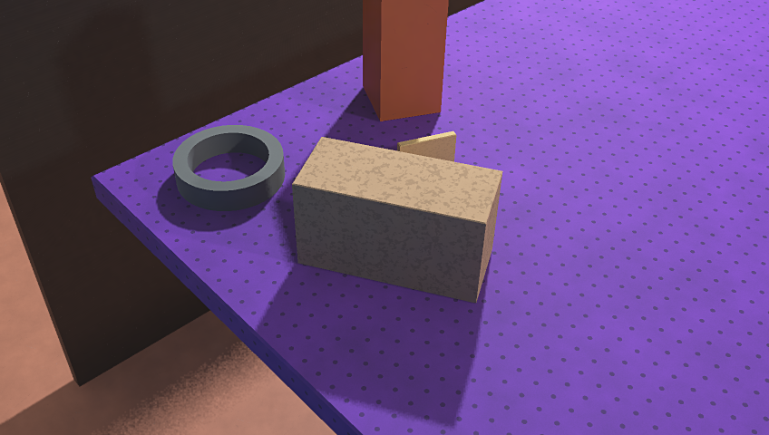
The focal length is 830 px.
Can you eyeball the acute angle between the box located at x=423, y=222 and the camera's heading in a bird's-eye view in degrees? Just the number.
74
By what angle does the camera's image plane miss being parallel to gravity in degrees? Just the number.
41
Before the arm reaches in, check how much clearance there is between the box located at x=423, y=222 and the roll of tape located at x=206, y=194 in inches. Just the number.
2.2
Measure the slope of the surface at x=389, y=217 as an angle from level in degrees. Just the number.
90
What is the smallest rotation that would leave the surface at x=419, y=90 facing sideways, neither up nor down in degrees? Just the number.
0
